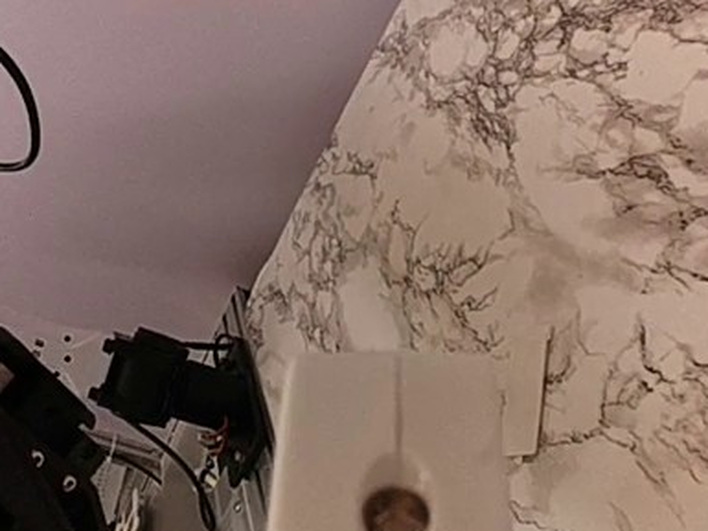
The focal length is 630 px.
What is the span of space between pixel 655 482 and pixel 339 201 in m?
0.44

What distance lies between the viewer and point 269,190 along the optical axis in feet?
2.56

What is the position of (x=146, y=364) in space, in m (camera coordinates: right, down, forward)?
(-0.192, 0.092, 0.560)

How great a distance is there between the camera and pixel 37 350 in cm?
51.2

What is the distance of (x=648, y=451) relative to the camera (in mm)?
213

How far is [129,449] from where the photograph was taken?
850 mm

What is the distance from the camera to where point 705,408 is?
0.650 feet

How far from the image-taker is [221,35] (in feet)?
2.29

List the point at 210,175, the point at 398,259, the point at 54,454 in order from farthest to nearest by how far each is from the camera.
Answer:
1. the point at 210,175
2. the point at 398,259
3. the point at 54,454

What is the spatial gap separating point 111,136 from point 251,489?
440 millimetres

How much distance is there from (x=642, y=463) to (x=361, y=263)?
0.32 meters

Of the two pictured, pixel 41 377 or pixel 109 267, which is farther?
pixel 109 267

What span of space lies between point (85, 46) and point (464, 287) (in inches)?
21.55

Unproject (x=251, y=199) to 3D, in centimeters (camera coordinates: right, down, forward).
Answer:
(-12.8, -8.2, 78.0)

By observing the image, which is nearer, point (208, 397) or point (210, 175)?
point (208, 397)

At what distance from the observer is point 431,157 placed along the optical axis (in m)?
0.46

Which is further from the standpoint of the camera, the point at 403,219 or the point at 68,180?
the point at 68,180

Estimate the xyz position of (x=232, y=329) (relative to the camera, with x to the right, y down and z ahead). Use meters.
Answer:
(-0.149, 0.079, 0.769)

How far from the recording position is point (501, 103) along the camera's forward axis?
1.313ft

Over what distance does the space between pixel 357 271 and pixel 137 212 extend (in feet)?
1.23

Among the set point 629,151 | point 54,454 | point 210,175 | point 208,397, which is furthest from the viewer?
point 210,175

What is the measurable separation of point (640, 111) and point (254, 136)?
1.783 ft

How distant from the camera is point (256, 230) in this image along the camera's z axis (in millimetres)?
798
